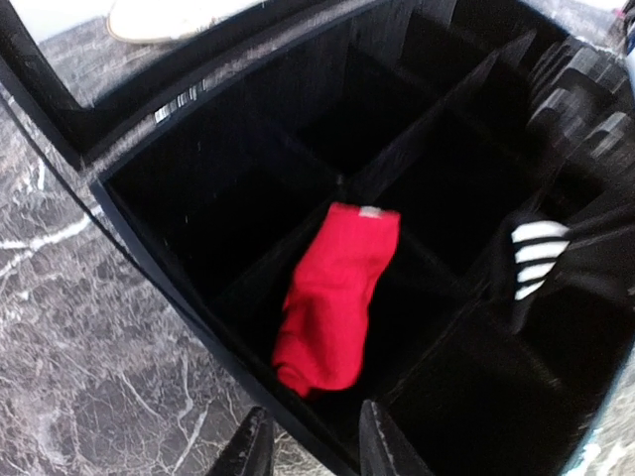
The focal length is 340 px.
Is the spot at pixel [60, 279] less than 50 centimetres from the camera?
Yes.

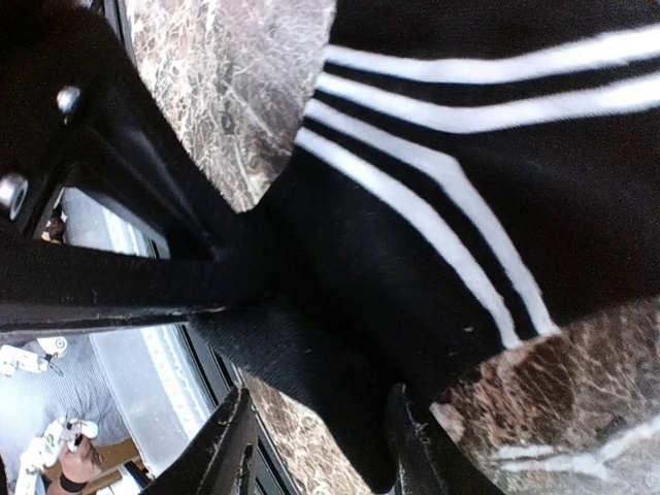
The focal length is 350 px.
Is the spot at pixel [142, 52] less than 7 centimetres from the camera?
No.

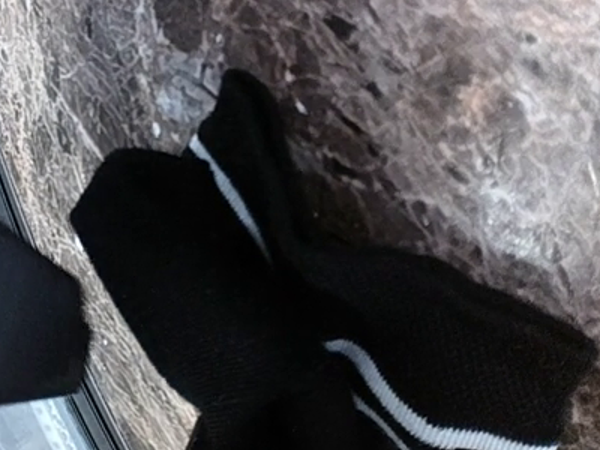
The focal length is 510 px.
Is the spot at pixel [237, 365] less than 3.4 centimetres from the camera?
No.

